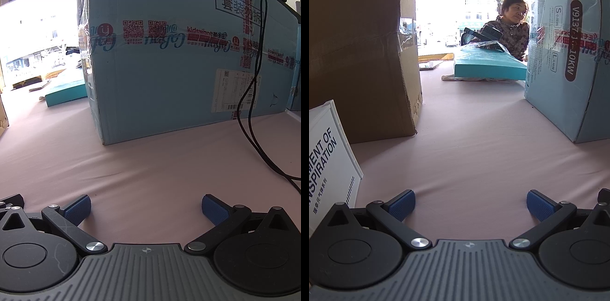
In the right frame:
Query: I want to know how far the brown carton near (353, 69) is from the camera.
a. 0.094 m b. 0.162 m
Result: b. 0.162 m
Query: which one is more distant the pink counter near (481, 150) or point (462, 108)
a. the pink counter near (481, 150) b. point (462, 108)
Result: b. point (462, 108)
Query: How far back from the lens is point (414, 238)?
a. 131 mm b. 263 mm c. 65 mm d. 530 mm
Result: c. 65 mm
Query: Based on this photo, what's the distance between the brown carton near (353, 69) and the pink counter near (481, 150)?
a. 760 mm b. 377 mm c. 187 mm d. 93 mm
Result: c. 187 mm
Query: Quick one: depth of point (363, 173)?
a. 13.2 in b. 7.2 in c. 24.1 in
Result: b. 7.2 in
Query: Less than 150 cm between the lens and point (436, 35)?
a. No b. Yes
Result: a. No
